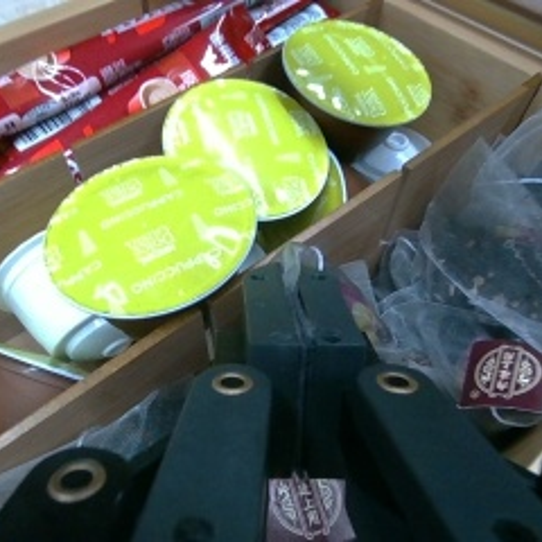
(1) Along a one-metre shelf, which could you line up fewer of, end to end: the tag at x=509, y=371 or the lid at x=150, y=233?
Solution: the lid
(2) Were this image turned on its side counterclockwise, would the tag at x=509, y=371 be shown above or below the lid?
Solution: above
(3) Ignoring the half of the frame that the lid is in, which half remains to look at, left or right?
Solution: right
(4) Is it a mistake to think the tag at x=509, y=371 is smaller in real life than the lid?
Solution: no
(5) If I flick the tag at x=509, y=371 sideways toward whichever left-or-right border of the image is farthest, does it go left or right?
Solution: left
